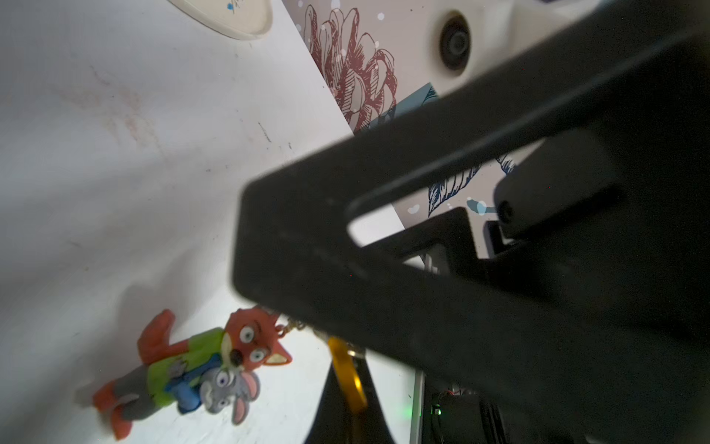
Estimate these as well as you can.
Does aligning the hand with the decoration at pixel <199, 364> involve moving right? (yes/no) No.
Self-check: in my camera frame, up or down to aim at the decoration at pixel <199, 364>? Down.
